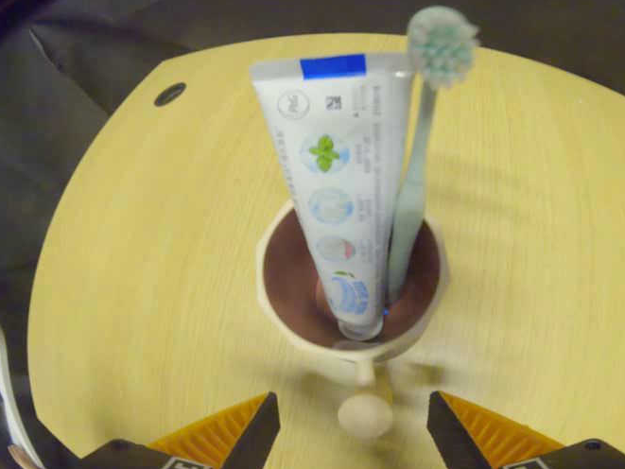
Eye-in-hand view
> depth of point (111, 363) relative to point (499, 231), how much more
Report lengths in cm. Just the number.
3.2
